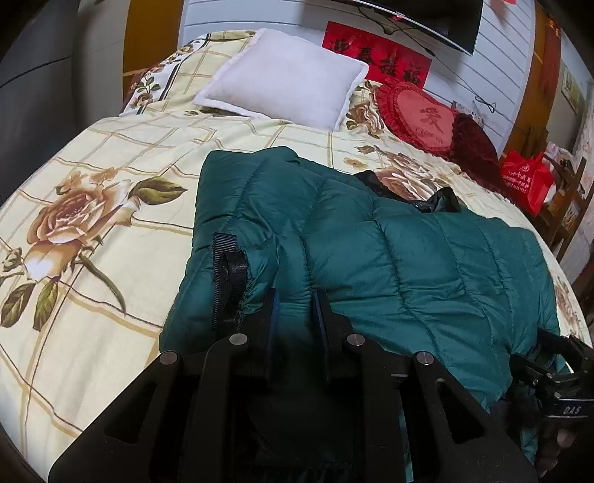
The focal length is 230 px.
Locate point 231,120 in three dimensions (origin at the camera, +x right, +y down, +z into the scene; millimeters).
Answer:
(-145, -288, 459)

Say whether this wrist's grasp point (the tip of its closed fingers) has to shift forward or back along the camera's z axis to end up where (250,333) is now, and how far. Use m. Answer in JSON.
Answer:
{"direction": "back", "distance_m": 0.048}

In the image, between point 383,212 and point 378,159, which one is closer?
point 383,212

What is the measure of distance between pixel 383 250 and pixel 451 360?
0.091 meters

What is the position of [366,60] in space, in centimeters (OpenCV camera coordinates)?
(31.1, -79.4, 71.0)

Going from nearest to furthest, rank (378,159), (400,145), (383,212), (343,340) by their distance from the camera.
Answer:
1. (343,340)
2. (383,212)
3. (378,159)
4. (400,145)

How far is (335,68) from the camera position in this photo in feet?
1.779

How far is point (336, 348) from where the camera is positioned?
0.077 metres

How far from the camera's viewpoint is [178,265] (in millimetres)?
167

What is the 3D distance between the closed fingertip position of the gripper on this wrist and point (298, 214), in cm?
6.3

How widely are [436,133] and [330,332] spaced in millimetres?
1029

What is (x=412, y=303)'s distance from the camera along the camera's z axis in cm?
13.2

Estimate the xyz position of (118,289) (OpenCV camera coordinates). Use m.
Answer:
(-0.136, 0.034, 0.137)

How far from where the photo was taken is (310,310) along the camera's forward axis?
0.384 ft

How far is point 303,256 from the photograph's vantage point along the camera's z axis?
5.24 inches

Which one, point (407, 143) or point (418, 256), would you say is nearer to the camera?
point (418, 256)

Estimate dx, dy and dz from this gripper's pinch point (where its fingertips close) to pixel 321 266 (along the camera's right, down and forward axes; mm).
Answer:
(16, -22, 2)

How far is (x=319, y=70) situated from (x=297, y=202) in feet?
1.983

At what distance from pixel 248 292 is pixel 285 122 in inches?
19.46

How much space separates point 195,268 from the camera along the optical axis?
0.391ft

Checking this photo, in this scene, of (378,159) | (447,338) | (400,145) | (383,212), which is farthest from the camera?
(400,145)

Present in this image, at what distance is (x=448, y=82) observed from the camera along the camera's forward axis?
0.688m

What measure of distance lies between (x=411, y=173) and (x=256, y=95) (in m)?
0.423

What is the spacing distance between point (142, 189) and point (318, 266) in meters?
0.225

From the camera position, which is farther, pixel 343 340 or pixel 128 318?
pixel 128 318

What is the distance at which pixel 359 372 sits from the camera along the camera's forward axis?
0.064 meters

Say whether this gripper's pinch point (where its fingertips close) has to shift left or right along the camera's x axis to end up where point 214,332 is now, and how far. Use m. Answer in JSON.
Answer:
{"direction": "left", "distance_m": 0.039}
